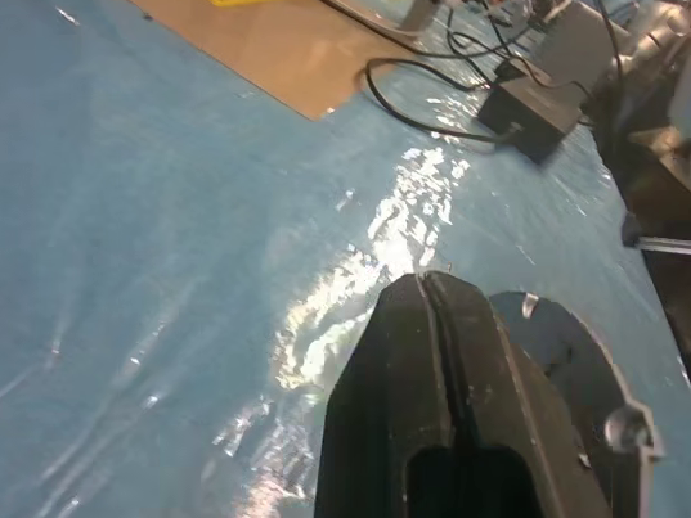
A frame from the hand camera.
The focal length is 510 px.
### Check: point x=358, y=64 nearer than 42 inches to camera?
Yep

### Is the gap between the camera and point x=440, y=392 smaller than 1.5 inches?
Nope

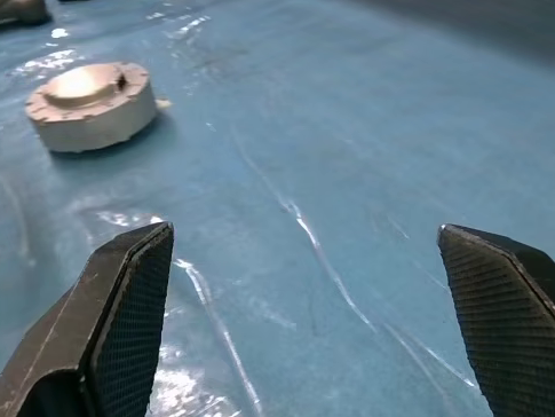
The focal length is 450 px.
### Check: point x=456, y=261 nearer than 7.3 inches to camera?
Yep

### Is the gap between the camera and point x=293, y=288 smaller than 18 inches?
Yep

